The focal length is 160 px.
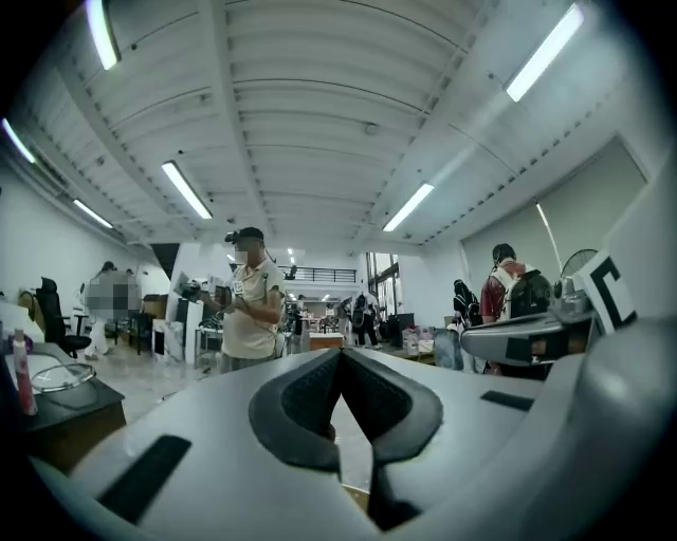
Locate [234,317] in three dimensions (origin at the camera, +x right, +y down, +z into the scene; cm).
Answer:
(-66.9, 31.6, 87.9)

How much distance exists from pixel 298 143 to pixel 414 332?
3941mm

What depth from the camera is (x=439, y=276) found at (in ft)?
11.14

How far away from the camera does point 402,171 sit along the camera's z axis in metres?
1.82

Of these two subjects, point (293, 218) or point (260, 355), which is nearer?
point (260, 355)

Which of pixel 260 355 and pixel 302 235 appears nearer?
pixel 260 355

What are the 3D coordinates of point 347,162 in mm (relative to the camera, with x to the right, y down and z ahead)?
(92, -1282, 1720)

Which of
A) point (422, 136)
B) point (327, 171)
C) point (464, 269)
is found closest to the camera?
point (422, 136)

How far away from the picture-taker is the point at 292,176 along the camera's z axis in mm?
1912

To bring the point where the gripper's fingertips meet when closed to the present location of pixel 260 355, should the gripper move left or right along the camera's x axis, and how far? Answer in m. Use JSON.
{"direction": "left", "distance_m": 0.517}

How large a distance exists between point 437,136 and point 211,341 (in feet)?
15.74

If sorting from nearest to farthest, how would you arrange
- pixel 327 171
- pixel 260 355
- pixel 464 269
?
pixel 260 355, pixel 327 171, pixel 464 269

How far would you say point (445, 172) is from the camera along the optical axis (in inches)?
68.98

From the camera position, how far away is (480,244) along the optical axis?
259.6 centimetres

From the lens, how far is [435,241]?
3538 millimetres

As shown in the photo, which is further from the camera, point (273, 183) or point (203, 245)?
point (203, 245)

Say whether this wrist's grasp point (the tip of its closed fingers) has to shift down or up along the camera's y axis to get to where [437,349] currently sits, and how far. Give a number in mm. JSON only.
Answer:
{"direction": "down", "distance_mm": 1509}

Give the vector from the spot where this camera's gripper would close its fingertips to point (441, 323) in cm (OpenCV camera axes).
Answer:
(228.4, 121.4, 301.8)

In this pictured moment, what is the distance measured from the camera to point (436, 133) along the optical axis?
1242mm

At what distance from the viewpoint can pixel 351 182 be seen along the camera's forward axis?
2.05m

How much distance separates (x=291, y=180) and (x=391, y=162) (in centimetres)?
133.0

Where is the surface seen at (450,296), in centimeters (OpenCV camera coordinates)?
(241.5, 62.8, 306.2)

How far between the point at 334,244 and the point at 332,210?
3.520 feet

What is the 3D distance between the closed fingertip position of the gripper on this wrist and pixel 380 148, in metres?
2.04

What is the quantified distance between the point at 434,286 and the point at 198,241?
5.60m

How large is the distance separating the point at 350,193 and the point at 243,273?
6.222 ft

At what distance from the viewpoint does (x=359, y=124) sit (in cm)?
125.1
